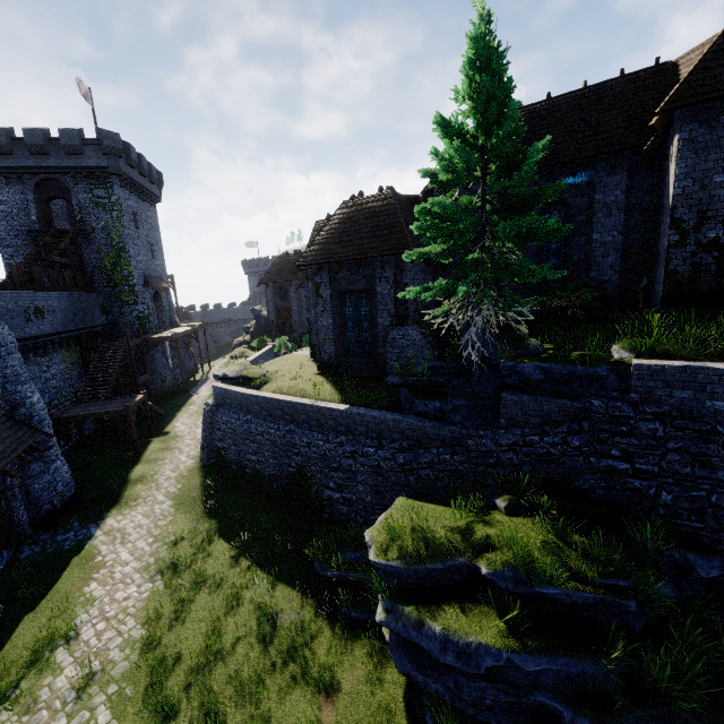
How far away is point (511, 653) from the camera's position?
646cm

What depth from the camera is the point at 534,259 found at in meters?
16.0

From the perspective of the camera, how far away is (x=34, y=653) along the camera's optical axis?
33.3 feet

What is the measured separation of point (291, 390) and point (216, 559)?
24.6 feet

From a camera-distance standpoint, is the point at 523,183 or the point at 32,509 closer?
the point at 523,183

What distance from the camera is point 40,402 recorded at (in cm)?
1736

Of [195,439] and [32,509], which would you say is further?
[195,439]

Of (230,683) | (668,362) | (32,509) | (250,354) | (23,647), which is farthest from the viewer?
(250,354)

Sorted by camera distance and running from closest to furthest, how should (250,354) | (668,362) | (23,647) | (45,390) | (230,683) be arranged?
(668,362), (230,683), (23,647), (45,390), (250,354)

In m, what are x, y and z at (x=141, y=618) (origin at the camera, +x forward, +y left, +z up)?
(11.05, 6.72, -7.82)

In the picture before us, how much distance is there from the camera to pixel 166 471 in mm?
20141

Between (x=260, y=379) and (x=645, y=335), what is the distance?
1642 centimetres

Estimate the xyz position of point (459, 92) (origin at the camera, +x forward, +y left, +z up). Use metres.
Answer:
(9.80, -2.65, 7.30)

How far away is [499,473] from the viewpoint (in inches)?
416

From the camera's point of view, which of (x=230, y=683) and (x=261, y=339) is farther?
(x=261, y=339)

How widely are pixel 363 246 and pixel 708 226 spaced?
1214 cm

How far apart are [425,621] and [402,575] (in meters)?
1.07

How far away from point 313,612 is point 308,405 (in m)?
7.14

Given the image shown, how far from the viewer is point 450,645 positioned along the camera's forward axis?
271 inches

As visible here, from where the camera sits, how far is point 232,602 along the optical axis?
11.4 meters

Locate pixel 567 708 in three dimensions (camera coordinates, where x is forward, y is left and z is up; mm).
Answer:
(6297, -3572, -6031)

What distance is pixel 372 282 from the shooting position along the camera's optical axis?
17.5 m

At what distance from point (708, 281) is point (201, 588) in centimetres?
1866
